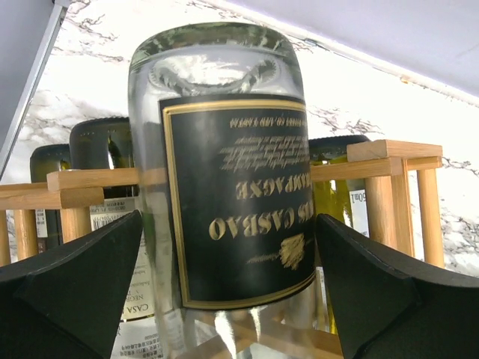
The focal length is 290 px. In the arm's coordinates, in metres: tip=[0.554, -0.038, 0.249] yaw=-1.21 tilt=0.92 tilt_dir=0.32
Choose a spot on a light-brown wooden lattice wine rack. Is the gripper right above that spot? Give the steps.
Light-brown wooden lattice wine rack: pixel (385, 161)
Spot straight below the gripper: (228, 220)
Offset right in the image: about 0.074 m
Offset up in the image: about 0.030 m
Image right, in the arm's axes = (cos(yaw), sin(yaw)) = (cos(-1.21), sin(-1.21)) = (0.353, -0.936)
Image up, in the arm's axes = (-sin(yaw), cos(yaw)) = (0.936, 0.353)
Move = offset right * image right + offset up * image up = 0.074 * (0.353, -0.936) + 0.030 * (0.936, 0.353) = (0.054, -0.059) m
Target = tip + move = (0.554, -0.038) + (0.054, -0.059) = (0.608, -0.097) m
Distance to move = sqrt(0.054^2 + (-0.059)^2) = 0.080 m
Lined up (within 0.02 m)? 0.080 >= 0.02, so no
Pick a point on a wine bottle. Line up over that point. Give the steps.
Wine bottle: pixel (217, 108)
Spot straight below the gripper: (228, 220)
Offset right in the image: about -0.005 m
Offset up in the image: about 0.044 m
Image right, in the arm's axes = (cos(yaw), sin(yaw)) = (cos(-1.21), sin(-1.21)) = (0.353, -0.936)
Image up, in the arm's axes = (-sin(yaw), cos(yaw)) = (0.936, 0.353)
Move = offset right * image right + offset up * image up = -0.005 * (0.353, -0.936) + 0.044 * (0.936, 0.353) = (0.039, 0.020) m
Target = tip + move = (0.554, -0.038) + (0.039, 0.020) = (0.593, -0.018) m
Distance to move = sqrt(0.039^2 + 0.020^2) = 0.044 m
Already lined up (within 0.02 m)? 0.044 >= 0.02, so no
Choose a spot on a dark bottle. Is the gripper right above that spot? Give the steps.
Dark bottle: pixel (100, 141)
Spot straight below the gripper: (228, 220)
Offset right in the image: about -0.084 m
Offset up in the image: about 0.048 m
Image right, in the arm's axes = (cos(yaw), sin(yaw)) = (cos(-1.21), sin(-1.21)) = (0.353, -0.936)
Image up, in the arm's axes = (-sin(yaw), cos(yaw)) = (0.936, 0.353)
Move = offset right * image right + offset up * image up = -0.084 * (0.353, -0.936) + 0.048 * (0.936, 0.353) = (0.015, 0.096) m
Target = tip + move = (0.554, -0.038) + (0.015, 0.096) = (0.569, 0.058) m
Distance to move = sqrt(0.015^2 + 0.096^2) = 0.097 m
Lined up (within 0.02 m)? 0.097 >= 0.02, so no
